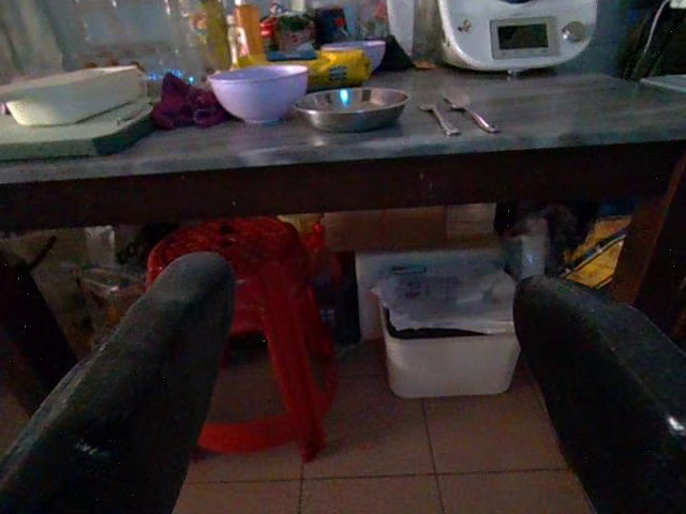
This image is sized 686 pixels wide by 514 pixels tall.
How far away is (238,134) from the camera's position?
56.4 cm

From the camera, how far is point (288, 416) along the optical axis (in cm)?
87.7

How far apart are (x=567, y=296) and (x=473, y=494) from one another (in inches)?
36.29

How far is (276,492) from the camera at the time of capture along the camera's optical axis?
0.887m

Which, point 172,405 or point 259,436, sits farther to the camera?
point 259,436

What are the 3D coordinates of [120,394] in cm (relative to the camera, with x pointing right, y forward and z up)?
(-3.1, 5.8, -1.9)

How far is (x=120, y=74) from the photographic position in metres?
0.667

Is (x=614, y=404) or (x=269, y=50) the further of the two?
(x=269, y=50)

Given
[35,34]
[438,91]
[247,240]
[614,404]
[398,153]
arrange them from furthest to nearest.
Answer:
[35,34], [247,240], [438,91], [398,153], [614,404]

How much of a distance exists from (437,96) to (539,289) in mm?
628

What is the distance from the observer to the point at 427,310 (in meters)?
0.948

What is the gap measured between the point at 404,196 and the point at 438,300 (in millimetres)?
504

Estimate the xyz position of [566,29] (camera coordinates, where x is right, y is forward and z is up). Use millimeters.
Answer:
(394, 777, 410)

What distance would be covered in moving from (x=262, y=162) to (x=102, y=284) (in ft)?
2.356

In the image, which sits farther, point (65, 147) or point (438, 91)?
point (438, 91)

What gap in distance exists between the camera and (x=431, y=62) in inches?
38.96

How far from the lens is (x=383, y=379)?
112.0cm

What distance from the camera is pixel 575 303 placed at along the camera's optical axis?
0.080 meters

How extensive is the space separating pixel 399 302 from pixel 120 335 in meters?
0.928

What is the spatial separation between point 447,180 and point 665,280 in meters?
0.370

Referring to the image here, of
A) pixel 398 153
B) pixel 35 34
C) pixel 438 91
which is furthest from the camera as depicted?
pixel 35 34

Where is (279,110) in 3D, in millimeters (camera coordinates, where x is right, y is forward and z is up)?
(-96, 593, 199)

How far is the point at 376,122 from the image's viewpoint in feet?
1.699
